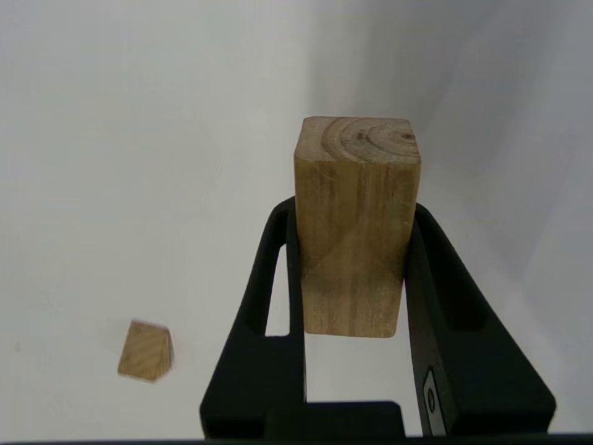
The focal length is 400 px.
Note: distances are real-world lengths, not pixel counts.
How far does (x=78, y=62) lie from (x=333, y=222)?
13.5cm

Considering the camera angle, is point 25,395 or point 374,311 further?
point 25,395

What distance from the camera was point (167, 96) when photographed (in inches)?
6.61

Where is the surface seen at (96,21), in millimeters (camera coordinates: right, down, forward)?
(-75, -76, 156)

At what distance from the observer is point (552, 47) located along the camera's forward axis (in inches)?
5.11

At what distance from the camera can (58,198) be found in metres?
0.212

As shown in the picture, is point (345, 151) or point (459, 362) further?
point (345, 151)

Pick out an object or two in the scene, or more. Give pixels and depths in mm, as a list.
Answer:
- chunky arched block (355, 229): 100 mm

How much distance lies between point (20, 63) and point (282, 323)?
0.177m

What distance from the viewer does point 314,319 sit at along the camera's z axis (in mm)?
119

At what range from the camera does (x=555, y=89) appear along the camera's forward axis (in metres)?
0.137

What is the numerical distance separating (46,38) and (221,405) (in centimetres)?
16.7

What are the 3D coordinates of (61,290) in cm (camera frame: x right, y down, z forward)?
(-14.6, 4.2, 25.6)

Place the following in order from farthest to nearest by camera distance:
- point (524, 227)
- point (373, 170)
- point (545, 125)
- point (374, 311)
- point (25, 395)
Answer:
point (25, 395)
point (524, 227)
point (545, 125)
point (374, 311)
point (373, 170)

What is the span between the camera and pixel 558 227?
16.7 centimetres

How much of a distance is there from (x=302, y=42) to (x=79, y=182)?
5.19 inches

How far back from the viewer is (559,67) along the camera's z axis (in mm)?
133

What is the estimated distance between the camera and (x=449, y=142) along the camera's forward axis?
0.155 m
